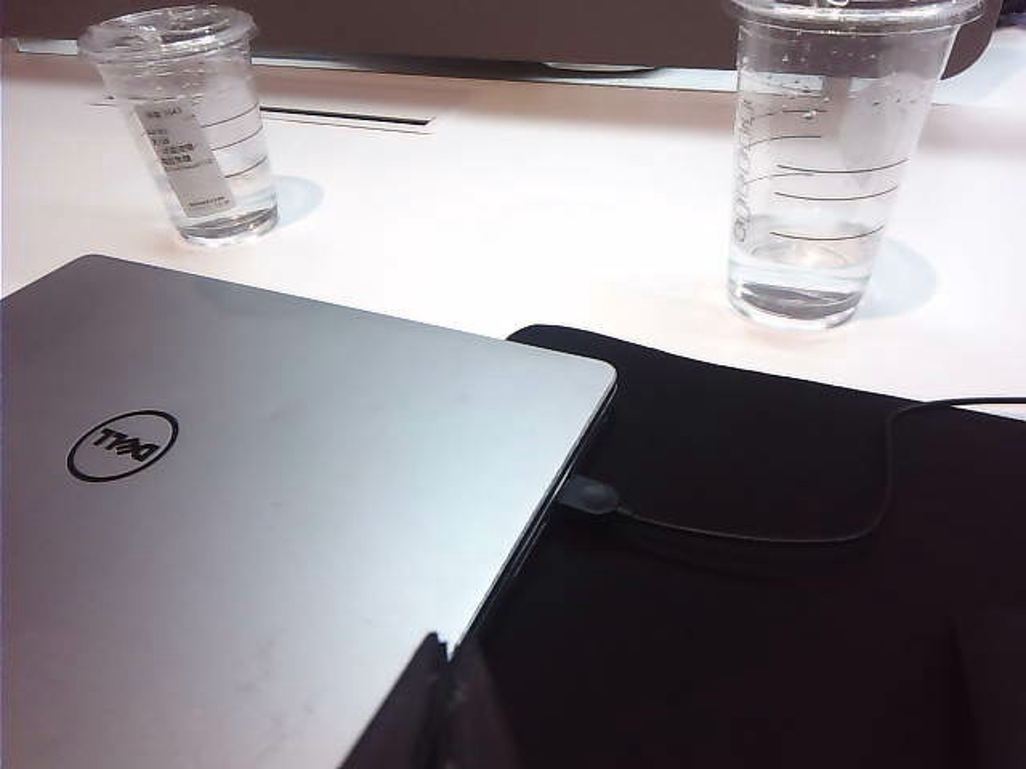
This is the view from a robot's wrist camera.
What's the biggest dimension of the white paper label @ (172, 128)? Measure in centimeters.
Approximately 6.7 cm
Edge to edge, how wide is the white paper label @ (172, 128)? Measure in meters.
Approximately 0.028 m
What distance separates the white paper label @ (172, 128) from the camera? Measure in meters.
Approximately 0.411 m
